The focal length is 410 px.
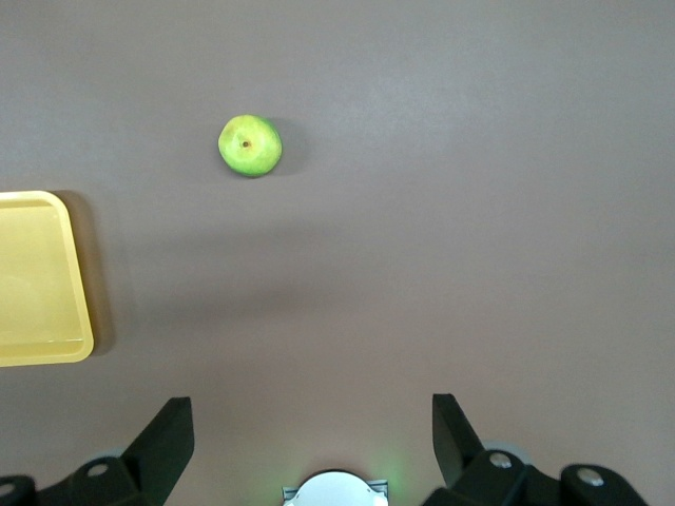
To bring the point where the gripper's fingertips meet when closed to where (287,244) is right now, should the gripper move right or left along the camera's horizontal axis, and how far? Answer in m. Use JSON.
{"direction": "left", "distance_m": 0.069}

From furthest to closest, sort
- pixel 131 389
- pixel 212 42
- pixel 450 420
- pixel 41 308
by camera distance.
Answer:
pixel 131 389 > pixel 41 308 > pixel 212 42 > pixel 450 420

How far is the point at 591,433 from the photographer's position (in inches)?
27.86

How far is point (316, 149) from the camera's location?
1.933 feet

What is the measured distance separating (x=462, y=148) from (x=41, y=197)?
60.0 centimetres

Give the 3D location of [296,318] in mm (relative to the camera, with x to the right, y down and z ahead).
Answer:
(-69, 102, 649)

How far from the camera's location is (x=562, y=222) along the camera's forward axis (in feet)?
2.033

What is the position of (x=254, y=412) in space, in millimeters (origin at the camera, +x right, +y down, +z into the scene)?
(-144, 267, 687)

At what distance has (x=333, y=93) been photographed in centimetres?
57.2

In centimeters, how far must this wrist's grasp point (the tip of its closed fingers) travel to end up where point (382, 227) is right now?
47.0

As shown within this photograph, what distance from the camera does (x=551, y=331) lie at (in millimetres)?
661

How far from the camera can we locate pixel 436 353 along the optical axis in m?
0.667

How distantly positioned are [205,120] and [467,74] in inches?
14.80

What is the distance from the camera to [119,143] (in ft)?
1.908

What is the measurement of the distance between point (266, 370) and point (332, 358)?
0.364ft

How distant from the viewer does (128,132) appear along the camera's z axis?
57.8cm

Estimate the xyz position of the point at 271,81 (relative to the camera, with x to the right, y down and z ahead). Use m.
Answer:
(-0.096, -0.241, 0.567)

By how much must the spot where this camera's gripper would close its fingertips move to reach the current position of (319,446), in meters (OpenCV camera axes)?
(-0.026, 0.273, 0.540)

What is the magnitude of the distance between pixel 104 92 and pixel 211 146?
0.530 ft

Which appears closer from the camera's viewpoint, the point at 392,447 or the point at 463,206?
the point at 463,206

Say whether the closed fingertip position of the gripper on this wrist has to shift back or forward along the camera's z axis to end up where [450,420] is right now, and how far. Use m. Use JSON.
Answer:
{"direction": "back", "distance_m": 0.037}

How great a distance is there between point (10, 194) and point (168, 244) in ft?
0.717

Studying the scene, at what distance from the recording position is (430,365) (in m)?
0.672

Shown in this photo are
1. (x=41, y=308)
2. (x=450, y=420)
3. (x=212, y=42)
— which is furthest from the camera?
(x=41, y=308)

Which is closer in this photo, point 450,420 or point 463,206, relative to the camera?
point 450,420

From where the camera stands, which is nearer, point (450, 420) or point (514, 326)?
point (450, 420)

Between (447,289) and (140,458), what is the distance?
0.574 meters
